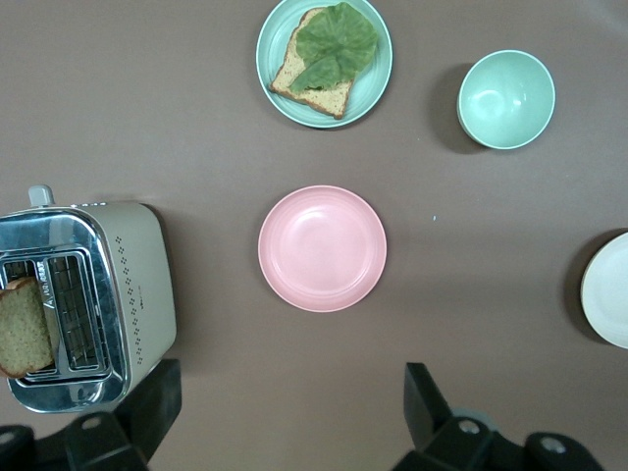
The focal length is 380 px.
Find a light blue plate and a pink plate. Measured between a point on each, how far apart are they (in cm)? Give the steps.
Light blue plate: at (285, 19), depth ~ 56.5 cm
Pink plate: at (321, 249), depth ~ 61.1 cm
Gap in the image plane ~ 35.0 cm
Depth gap = 61.1 - 56.5 = 4.6 cm
Straight-line distance = sqrt(gap in the image plane**2 + depth gap**2) = sqrt(35.0**2 + 4.6**2) = 35.3 cm
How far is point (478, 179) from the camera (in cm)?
59.7
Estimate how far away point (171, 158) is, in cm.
59.7
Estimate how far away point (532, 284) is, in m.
0.62
